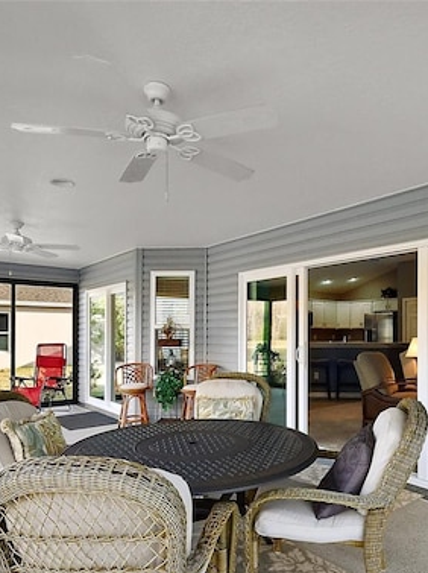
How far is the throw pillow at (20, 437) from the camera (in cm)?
218.6
